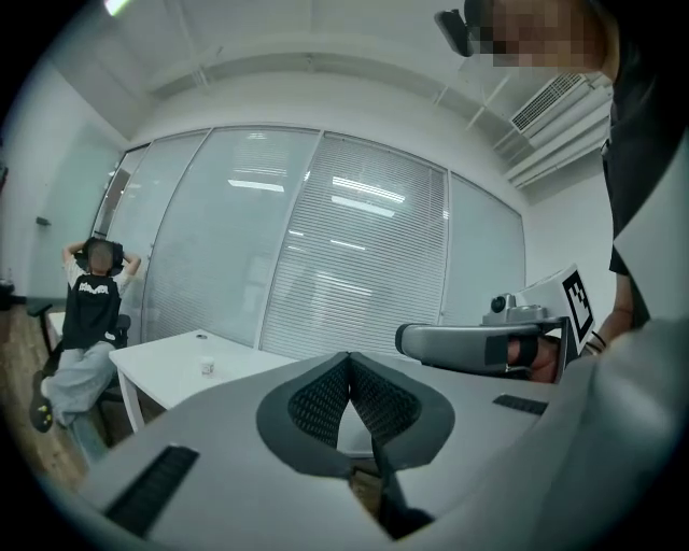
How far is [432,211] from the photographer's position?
40.93 inches

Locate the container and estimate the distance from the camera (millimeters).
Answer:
[207, 367], 423 millimeters

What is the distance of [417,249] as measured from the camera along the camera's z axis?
988 mm

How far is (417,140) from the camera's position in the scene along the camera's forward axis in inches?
43.81

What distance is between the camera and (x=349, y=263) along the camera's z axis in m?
0.932

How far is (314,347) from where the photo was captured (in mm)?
855

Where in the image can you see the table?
[163,371]

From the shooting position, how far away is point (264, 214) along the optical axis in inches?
36.00

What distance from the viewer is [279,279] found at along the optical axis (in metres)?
0.881

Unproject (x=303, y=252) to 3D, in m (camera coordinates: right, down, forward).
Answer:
(-0.243, -0.129, 0.912)

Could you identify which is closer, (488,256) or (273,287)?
(273,287)

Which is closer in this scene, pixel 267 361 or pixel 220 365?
pixel 220 365

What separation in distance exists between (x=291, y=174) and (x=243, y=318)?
3.149ft

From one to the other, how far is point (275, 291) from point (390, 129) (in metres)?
1.573

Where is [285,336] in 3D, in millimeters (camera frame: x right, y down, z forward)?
(-332, 345, 846)

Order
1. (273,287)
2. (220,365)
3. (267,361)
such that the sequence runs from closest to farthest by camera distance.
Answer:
(220,365), (267,361), (273,287)

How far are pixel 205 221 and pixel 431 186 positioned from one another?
164.3 cm

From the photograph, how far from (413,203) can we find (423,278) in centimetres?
52.0

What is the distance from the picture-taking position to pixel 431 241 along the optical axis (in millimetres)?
1007
